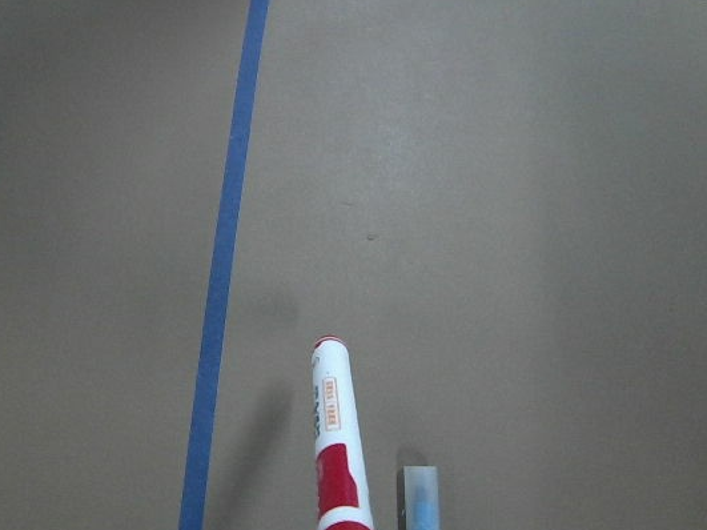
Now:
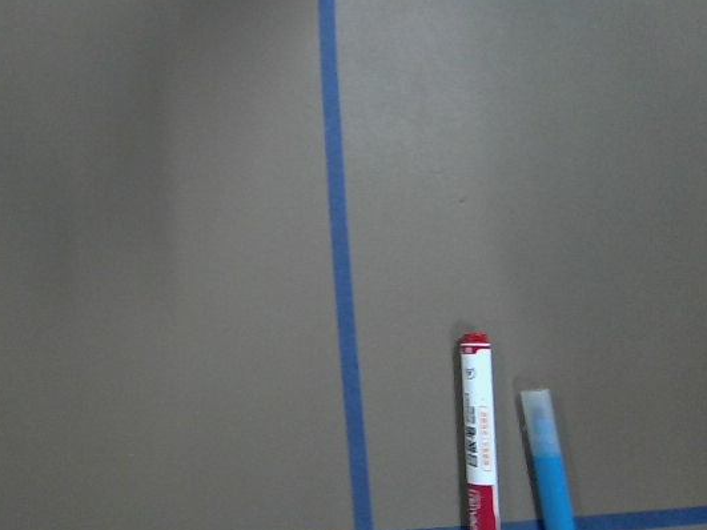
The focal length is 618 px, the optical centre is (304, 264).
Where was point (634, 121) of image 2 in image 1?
[569, 190]
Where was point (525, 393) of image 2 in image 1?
[408, 468]
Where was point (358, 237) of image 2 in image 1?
[245, 258]
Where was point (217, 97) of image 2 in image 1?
[116, 83]
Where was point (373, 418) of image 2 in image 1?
[222, 471]
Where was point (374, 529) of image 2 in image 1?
out of view
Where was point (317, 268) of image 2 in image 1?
[190, 284]
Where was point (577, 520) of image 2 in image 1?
out of view
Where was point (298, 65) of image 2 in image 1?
[214, 68]
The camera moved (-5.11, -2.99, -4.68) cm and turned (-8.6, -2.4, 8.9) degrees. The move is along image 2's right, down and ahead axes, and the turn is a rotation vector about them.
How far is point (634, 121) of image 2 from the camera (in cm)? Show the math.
Same point in image 1: (569, 190)
Lens distortion: small
Corrected for the turn = (569, 190) rotated by (8.6, 2.4, -8.9) degrees = (587, 46)
Shift in y = 46 - 121 = -75 px
Pixels from centre = 46 - 264 = -218 px
Depth = (focal length · move down - pixels from centre · move ahead) / shift = (618 · (-2.99) - (-218) · (-4.68)) / (-75) = (-1847.82 - 1020.24) / (-75) = -2868.06 / (-75) = 38.2 cm
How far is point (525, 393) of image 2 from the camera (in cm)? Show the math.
Same point in image 1: (408, 468)
Lens distortion: small
Corrected for the turn = (408, 468) rotated by (8.6, 2.4, -8.9) degrees = (453, 351)
Shift in x = 453 - 525 = -72 px
Pixels from centre = 453 - 304 = 149 px
Depth = (focal length · move right - pixels from centre · move ahead) / shift = (618 · (-5.11) - 149 · (-4.68)) / (-72) = (-3157.98 - (-697.32)) / (-72) = -2460.66 / (-72) = 34.2 cm
